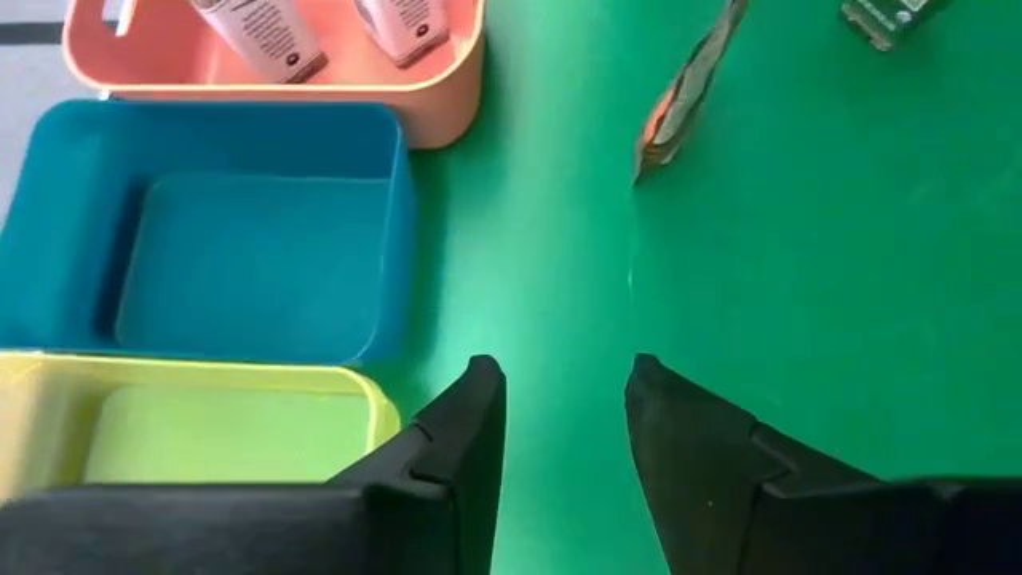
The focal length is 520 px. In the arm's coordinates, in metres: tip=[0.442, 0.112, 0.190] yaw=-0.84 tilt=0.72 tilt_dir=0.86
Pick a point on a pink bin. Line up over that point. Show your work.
Pink bin: pixel (168, 61)
Going straight down, the gripper lands at: (573, 444)
Error right in the picture: about -0.232 m
Error up in the picture: about 0.219 m
Picture right, in the arm's axes = (cos(yaw), sin(yaw)) = (cos(-0.84), sin(-0.84)) = (0.667, -0.745)
Picture up, in the arm's axes = (-sin(yaw), cos(yaw)) = (0.745, 0.667)
Move = error right * picture right + error up * picture up = -0.232 * (0.667, -0.745) + 0.219 * (0.745, 0.667) = (0.008, 0.319) m
Goal = tip + move = (0.442, 0.112) + (0.008, 0.319) = (0.450, 0.431) m
Length of the move = sqrt(0.008^2 + 0.319^2) = 0.319 m
Lined up to begin with (within 0.02 m)? 0.319 >= 0.02, so no
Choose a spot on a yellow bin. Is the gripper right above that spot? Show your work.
Yellow bin: pixel (112, 420)
Going straight down, the gripper lands at: (573, 444)
Error right in the picture: about -0.247 m
Error up in the picture: about 0.013 m
Picture right, in the arm's axes = (cos(yaw), sin(yaw)) = (cos(-0.84), sin(-0.84)) = (0.667, -0.745)
Picture up, in the arm's axes = (-sin(yaw), cos(yaw)) = (0.745, 0.667)
Move = error right * picture right + error up * picture up = -0.247 * (0.667, -0.745) + 0.013 * (0.745, 0.667) = (-0.155, 0.193) m
Goal = tip + move = (0.442, 0.112) + (-0.155, 0.193) = (0.287, 0.305) m
Length of the move = sqrt((-0.155)^2 + 0.193^2) = 0.248 m
Lined up (within 0.02 m)? 0.248 >= 0.02, so no
